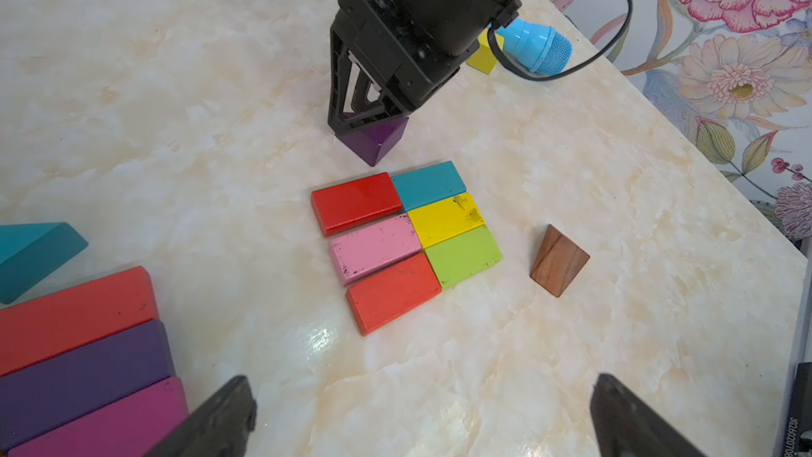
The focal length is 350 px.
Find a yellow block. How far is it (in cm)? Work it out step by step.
Location: (448, 217)
Opposite edges: (439, 201), (453, 236)
Apparent span = √((453 - 439)² + (236 - 201)²) = 38 px
Real span ≈ 2.9 cm
Depth = focal length · real span / apparent span = 350 · 2.9 / 38 = 26.7 cm
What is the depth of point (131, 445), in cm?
15.9
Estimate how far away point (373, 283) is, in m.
0.229
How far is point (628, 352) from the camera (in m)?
0.288
